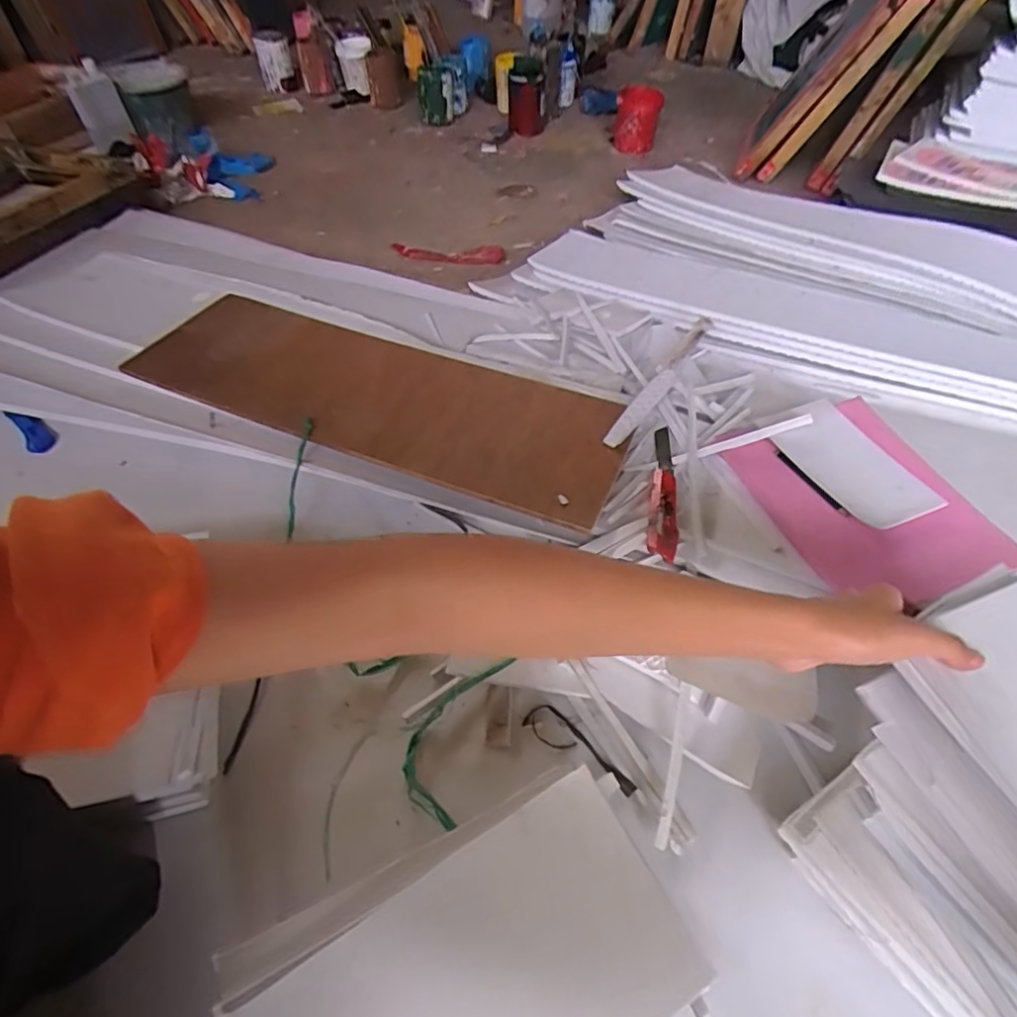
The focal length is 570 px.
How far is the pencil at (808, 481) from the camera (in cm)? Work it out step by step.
Opposite edges: (775, 451), (848, 516)
Actual size across the view ≈ 11.3 cm
Size in the image = √((848 - 775)² + (516 - 451)²) = 98 px
Depth = focal length × actual size / size in the image = 570 × 11.3 / 98 = 65.7 cm
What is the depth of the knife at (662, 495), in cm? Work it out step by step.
Opposite edges: (664, 426), (663, 560)
Actual size across the view ≈ 15.4 cm
Size in the image = √((664 - 663)² + (560 - 426)²) = 134 px
Depth = focal length × actual size / size in the image = 570 × 15.4 / 134 = 65.5 cm
